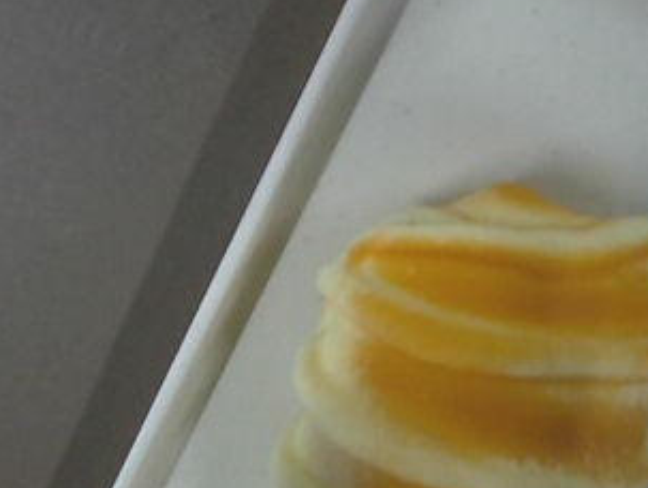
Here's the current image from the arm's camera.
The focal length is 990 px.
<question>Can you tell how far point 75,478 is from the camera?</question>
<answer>That's 8.4 inches.</answer>
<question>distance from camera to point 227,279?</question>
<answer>7.5 inches or so.</answer>
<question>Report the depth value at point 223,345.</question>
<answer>It's about 7.8 inches away.</answer>
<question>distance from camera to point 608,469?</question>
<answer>Roughly 6.3 inches.</answer>
